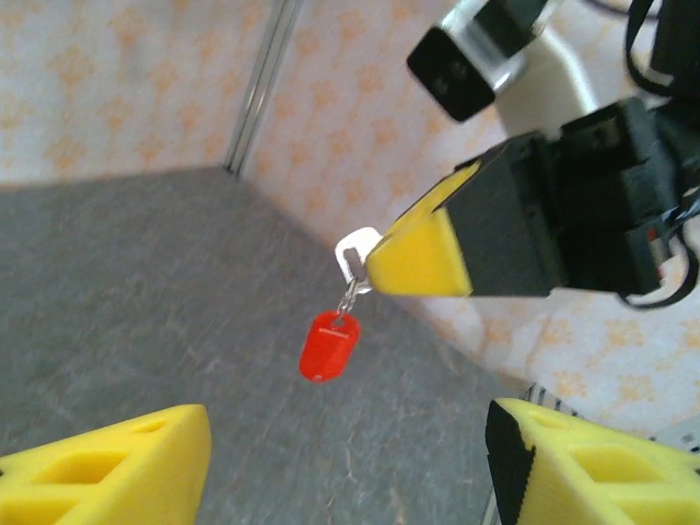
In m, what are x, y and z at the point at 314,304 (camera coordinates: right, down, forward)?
(-0.046, 0.062, 0.651)

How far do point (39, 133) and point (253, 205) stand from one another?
13.39 inches

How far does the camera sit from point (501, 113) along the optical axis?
20.9 cm

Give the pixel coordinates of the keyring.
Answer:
(356, 249)

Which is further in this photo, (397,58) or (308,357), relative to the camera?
(397,58)

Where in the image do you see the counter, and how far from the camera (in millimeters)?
[132,272], 540 millimeters

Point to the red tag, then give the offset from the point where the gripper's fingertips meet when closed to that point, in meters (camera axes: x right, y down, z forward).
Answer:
[328,346], offset (-0.008, -0.001, 0.082)

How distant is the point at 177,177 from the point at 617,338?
30.67 inches

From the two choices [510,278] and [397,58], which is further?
[397,58]

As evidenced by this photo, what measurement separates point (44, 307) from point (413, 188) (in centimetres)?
56.6

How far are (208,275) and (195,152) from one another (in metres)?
0.342

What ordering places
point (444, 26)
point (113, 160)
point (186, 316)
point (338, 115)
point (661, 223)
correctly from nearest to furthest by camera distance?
point (661, 223) → point (444, 26) → point (186, 316) → point (113, 160) → point (338, 115)

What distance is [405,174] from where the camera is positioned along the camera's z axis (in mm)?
760

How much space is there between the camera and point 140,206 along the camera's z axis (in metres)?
0.657

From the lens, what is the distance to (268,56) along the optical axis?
80.3 centimetres

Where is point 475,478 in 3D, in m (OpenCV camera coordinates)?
(0.157, 0.259, 0.515)

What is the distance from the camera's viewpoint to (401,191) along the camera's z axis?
773mm

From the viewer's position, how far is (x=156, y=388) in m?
0.431

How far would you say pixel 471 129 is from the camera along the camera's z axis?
685mm

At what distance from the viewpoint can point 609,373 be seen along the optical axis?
2.230 feet
